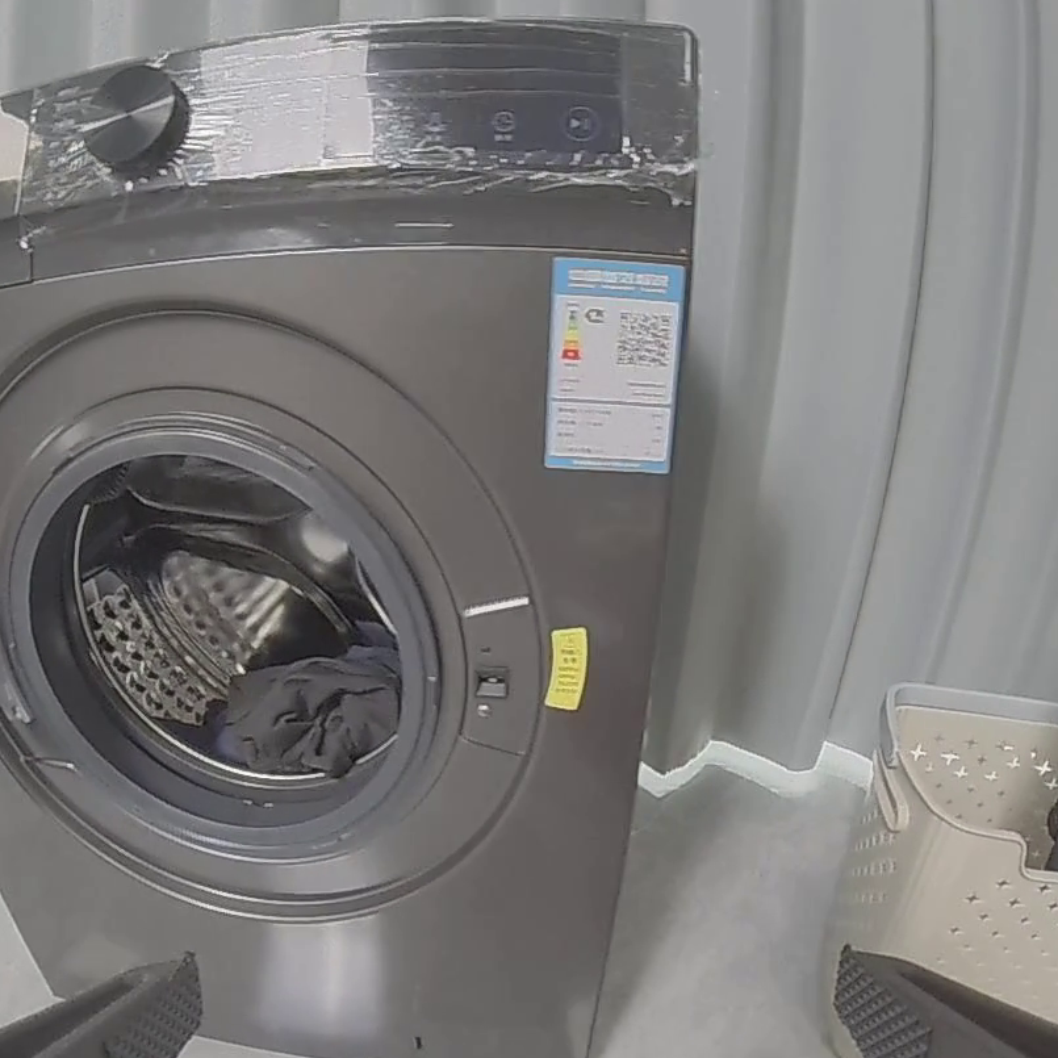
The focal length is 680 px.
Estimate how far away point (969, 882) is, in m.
0.478
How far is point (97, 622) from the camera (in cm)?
53.7
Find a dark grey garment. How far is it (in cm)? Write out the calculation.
Position in the image: (308, 711)
Edges: (307, 659), (307, 770)
Size in the image = 770 − 659 = 111 px
True size ≈ 9.1 cm
Distance from the camera = focal length × true size ÷ size in the image = 680 × 9.1 ÷ 111 = 55.7 cm
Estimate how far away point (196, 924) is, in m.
0.538
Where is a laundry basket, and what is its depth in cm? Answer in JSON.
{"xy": [946, 887], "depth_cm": 48.9}
